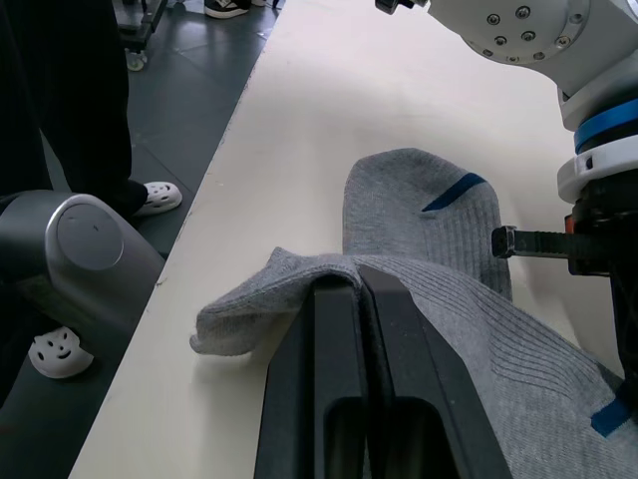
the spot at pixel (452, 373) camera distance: 0.063 m
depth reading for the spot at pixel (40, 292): 0.297 m
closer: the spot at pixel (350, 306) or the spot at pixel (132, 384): the spot at pixel (350, 306)
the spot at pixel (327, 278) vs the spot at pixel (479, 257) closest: the spot at pixel (327, 278)
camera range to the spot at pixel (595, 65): 0.172 m
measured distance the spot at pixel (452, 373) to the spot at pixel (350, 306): 0.021 m
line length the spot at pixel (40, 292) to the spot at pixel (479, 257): 0.313 m
